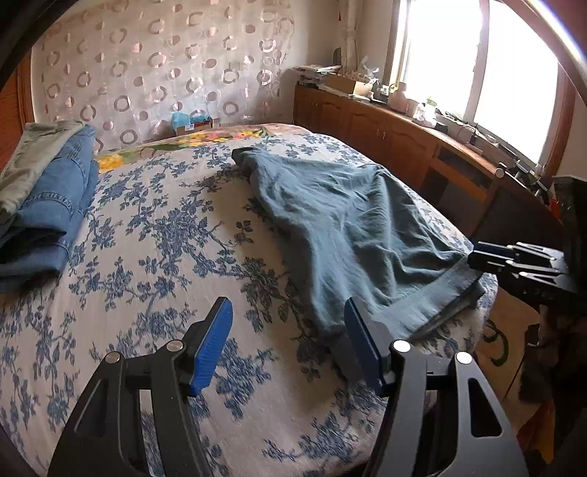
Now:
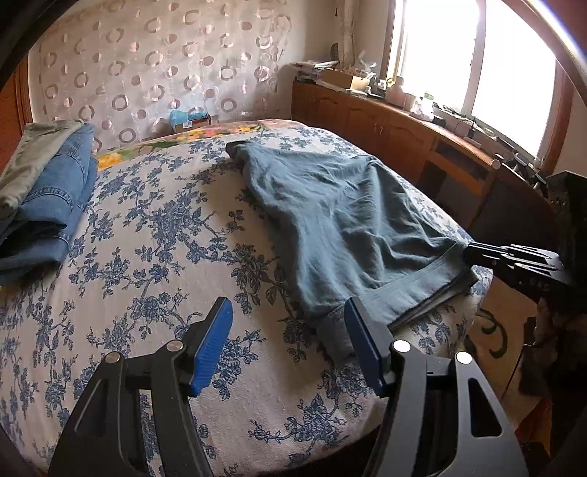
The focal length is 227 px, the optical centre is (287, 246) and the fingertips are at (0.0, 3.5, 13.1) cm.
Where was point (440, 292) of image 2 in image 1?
[450, 307]
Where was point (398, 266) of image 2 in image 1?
[409, 281]
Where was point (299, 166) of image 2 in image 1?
[307, 176]
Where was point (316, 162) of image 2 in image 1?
[324, 171]
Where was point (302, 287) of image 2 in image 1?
[316, 305]
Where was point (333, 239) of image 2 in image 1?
[344, 253]
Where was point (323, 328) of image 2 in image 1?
[338, 347]
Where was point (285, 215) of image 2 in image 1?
[297, 228]
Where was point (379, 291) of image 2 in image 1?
[392, 308]
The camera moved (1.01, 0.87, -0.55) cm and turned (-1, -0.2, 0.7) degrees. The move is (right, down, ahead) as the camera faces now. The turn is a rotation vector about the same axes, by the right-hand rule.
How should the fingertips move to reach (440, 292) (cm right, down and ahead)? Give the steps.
Match in image 1: (450, 307)
Lens distortion: too large to triangulate
Depth: about 16.3 cm
Right of the camera: about 13.4 cm
Down from the camera: about 4.0 cm
From the fingertips = (right, down, depth) - fingertips = (13.4, 4.0, 16.3) - (0.0, 3.5, 13.1) = (13.4, 0.5, 3.2) cm
Would closing now pinch that exact spot? no
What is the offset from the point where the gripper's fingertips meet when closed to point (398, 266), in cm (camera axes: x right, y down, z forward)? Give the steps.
Match in image 1: (409, 281)
Lens distortion: too large to triangulate
Depth: about 18.4 cm
Right of the camera: about 9.8 cm
Down from the camera: about 1.8 cm
From the fingertips = (right, down, depth) - fingertips = (9.8, 1.8, 18.4) - (0.0, 3.5, 13.1) = (9.8, -1.7, 5.3) cm
Would closing now pinch that exact spot? no
